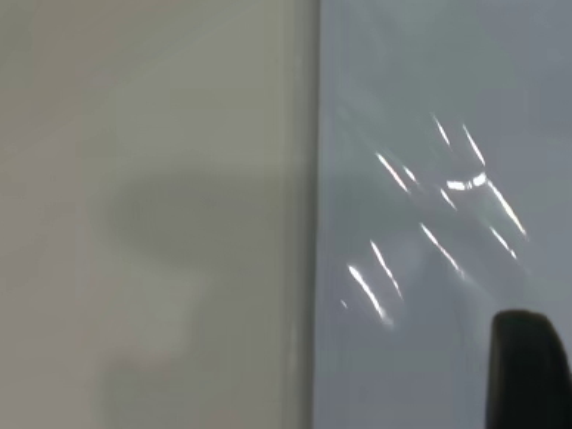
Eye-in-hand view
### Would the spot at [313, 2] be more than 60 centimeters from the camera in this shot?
Nope

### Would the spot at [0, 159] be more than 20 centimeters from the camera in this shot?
Yep

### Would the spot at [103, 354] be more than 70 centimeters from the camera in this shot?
Nope

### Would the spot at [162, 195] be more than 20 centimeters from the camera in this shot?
Yep

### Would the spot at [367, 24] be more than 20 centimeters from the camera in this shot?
Yep

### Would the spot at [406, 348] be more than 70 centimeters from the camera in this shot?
Nope

